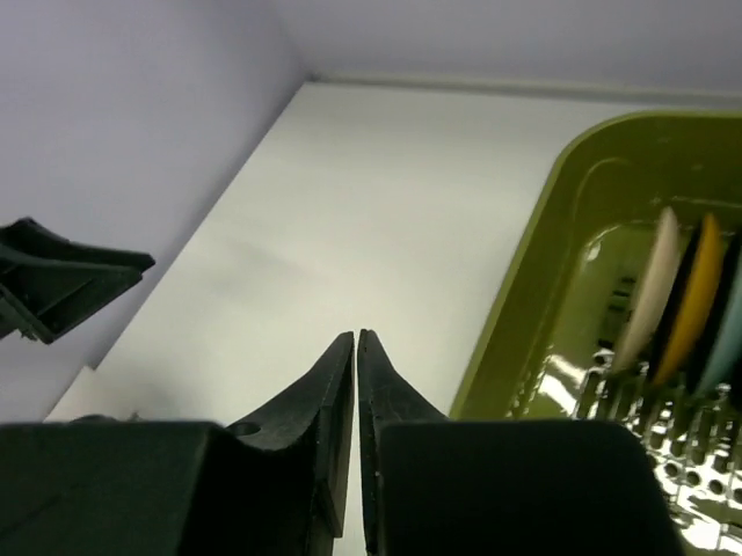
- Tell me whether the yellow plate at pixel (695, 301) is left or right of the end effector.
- Right
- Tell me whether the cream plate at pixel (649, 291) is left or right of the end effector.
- Right
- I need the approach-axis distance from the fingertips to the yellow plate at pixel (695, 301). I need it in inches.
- 4.3 in
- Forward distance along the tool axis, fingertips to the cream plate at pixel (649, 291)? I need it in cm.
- 12.4 cm
